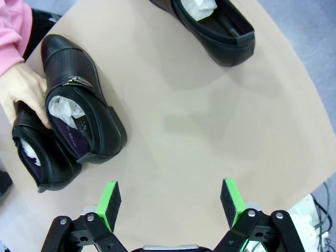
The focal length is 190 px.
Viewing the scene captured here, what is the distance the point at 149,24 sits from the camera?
28.8 centimetres

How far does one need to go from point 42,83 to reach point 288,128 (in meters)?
0.44

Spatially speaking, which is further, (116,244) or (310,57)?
(310,57)

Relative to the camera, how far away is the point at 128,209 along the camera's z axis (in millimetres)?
349

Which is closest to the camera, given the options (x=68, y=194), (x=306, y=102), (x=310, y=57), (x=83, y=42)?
(x=306, y=102)

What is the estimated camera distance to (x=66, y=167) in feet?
0.94

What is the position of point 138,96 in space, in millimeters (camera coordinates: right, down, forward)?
(-51, -51, 311)

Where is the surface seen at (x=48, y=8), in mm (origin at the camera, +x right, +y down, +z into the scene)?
(-1023, -1004, 1147)

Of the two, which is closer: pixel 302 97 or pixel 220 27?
pixel 220 27

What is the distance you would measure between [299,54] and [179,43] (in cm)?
120.2

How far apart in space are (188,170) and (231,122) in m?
0.11

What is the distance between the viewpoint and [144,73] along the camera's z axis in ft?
0.99

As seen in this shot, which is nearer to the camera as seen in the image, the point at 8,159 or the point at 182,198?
the point at 182,198

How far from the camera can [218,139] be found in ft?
0.99

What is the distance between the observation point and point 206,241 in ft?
1.10

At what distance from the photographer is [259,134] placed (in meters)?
0.29

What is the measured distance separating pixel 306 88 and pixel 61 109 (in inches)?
15.69

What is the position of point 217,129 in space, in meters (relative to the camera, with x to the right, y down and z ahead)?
(0.078, 0.004, 0.300)

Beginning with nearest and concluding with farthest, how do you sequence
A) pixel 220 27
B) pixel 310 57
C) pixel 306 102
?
pixel 220 27 → pixel 306 102 → pixel 310 57

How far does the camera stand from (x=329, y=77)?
994 mm

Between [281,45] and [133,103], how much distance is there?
0.885 ft

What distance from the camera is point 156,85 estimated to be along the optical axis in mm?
303

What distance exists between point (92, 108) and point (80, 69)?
7.2cm
